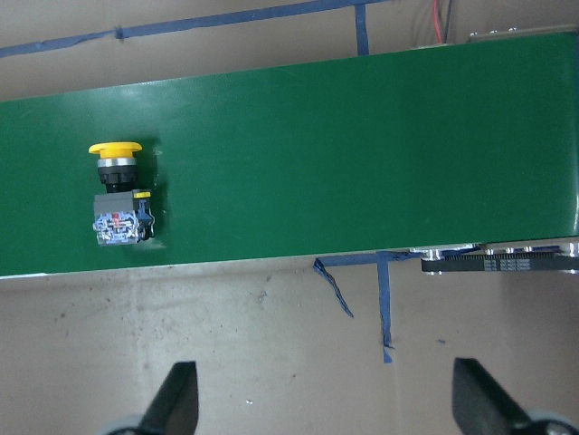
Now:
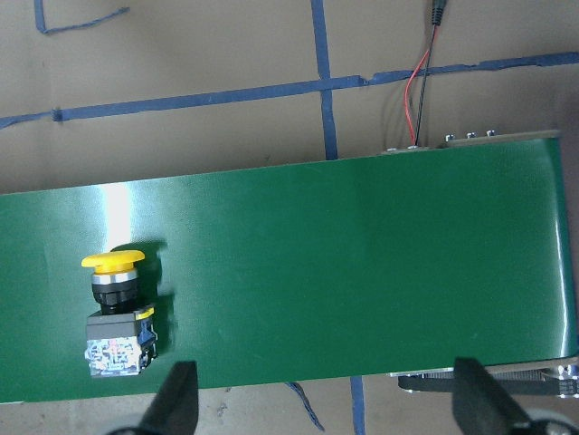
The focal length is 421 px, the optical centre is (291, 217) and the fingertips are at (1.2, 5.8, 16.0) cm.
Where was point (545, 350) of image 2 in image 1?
[558, 229]
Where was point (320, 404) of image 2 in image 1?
[351, 294]
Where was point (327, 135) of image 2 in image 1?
[360, 47]
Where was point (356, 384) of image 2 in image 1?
[383, 276]
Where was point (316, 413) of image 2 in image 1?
[346, 301]
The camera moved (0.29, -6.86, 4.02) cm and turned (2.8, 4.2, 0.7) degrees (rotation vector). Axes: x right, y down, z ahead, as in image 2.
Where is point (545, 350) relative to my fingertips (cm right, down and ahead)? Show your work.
Same point in image 1: (558, 229)
Lens distortion: small
Without the rotation = (558, 229) rotated by (-2.8, -4.2, -0.7) degrees = (517, 246)
Disparity in y = 246 - 350 = -104 px
Pixels from centre = 246 - 217 = 29 px
Depth = (focal length * move down - pixels from centre * move ahead) / disparity = (421 * (-6.86) - 29 * 4.02) / (-104) = (-2888.06 - 116.58) / (-104) = -3004.64 / (-104) = 28.9 cm
Right of the camera: about 17.6 cm
Down from the camera: about 9.1 cm
From the fingertips = (right, down, depth) - fingertips = (17.6, 9.1, 28.9) - (1.2, 5.8, 16.0) = (16.4, 3.3, 12.9) cm
Between the fingers? no
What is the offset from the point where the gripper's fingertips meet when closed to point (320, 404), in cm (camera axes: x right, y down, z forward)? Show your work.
Same point in image 1: (351, 294)
Lens distortion: small
Without the rotation = (351, 294) rotated by (-2.8, -4.2, -0.7) degrees = (321, 314)
Disparity in y = 314 - 404 = -90 px
Pixels from centre = 314 - 217 = 97 px
Depth = (focal length * move down - pixels from centre * move ahead) / disparity = (421 * (-6.86) - 97 * 4.02) / (-90) = (-2888.06 - 389.94) / (-90) = -3278 / (-90) = 36.4 cm
Right of the camera = (x - centre x) * depth / focal length = (320 - 291) * 36.4 / 421 = 2.5 cm
Down from the camera = (y - centre y) * depth / focal length = (404 - 217) * 36.4 / 421 = 16.2 cm
From the fingertips = (right, down, depth) - fingertips = (2.5, 16.2, 36.4) - (1.2, 5.8, 16.0) = (1.3, 10.4, 20.4) cm
Between the fingers? no
